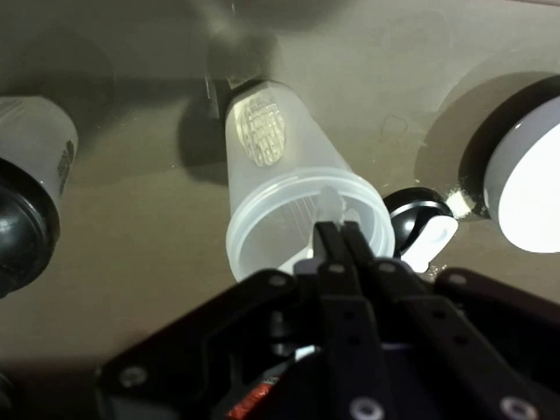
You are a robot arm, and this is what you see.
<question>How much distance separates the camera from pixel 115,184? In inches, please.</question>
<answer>15.3 in</answer>
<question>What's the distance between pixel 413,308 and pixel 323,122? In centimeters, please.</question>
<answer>30.5 cm</answer>
